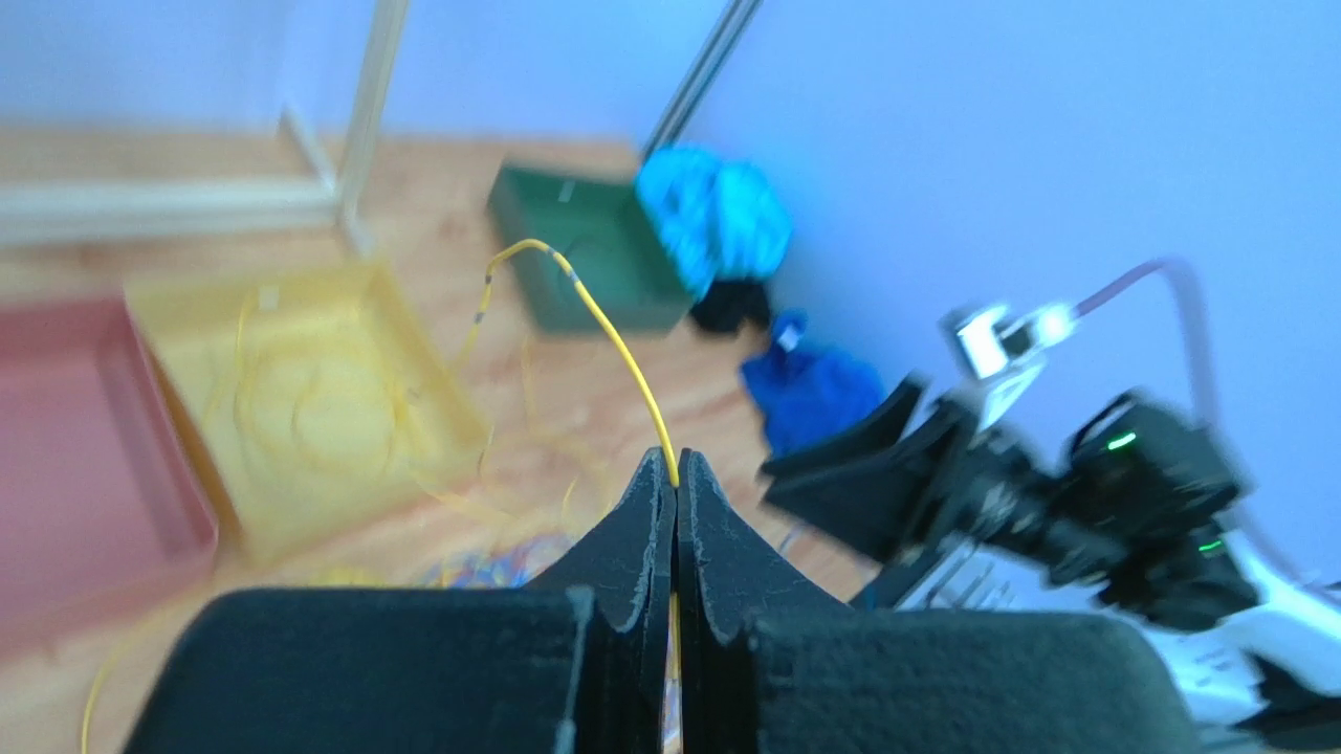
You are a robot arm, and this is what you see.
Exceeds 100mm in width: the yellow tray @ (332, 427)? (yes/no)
yes

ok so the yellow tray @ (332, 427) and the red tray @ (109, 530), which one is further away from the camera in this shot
the yellow tray

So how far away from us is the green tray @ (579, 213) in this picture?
851mm

